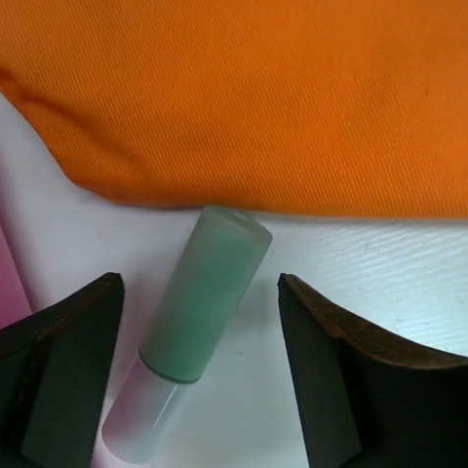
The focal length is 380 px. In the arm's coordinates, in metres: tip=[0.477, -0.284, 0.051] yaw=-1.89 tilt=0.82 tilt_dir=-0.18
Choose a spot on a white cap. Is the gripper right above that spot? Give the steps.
White cap: pixel (140, 414)
Going straight down, the gripper lands at: (200, 280)
Error right in the picture: about -0.028 m
Error up in the picture: about -0.059 m
Picture right, in the arm's axes = (cos(yaw), sin(yaw)) = (cos(-1.89), sin(-1.89)) = (-0.314, -0.949)
Picture up, in the arm's axes = (-sin(yaw), cos(yaw)) = (0.949, -0.314)
Move = error right * picture right + error up * picture up = -0.028 * (-0.314, -0.949) + (-0.059) * (0.949, -0.314) = (-0.047, 0.045) m
Goal = tip + move = (0.477, -0.284) + (-0.047, 0.045) = (0.430, -0.239) m
Length of the move = sqrt((-0.047)^2 + 0.045^2) = 0.065 m
Lined up (within 0.02 m)? 0.065 >= 0.02, so no
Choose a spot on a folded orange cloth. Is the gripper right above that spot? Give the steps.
Folded orange cloth: pixel (271, 98)
Going straight down, the gripper lands at: (200, 280)
Error right in the picture: about 0.026 m
Error up in the picture: about 0.067 m
Picture right, in the arm's axes = (cos(yaw), sin(yaw)) = (cos(-1.89), sin(-1.89)) = (-0.314, -0.949)
Picture up, in the arm's axes = (-sin(yaw), cos(yaw)) = (0.949, -0.314)
Move = error right * picture right + error up * picture up = 0.026 * (-0.314, -0.949) + 0.067 * (0.949, -0.314) = (0.055, -0.046) m
Goal = tip + move = (0.477, -0.284) + (0.055, -0.046) = (0.532, -0.330) m
Length of the move = sqrt(0.055^2 + (-0.046)^2) = 0.072 m
Lined up (within 0.02 m)? 0.072 >= 0.02, so no
